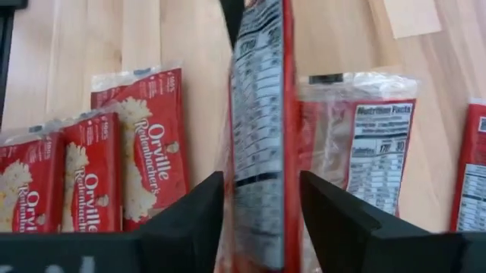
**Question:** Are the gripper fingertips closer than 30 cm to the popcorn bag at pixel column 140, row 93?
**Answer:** Yes.

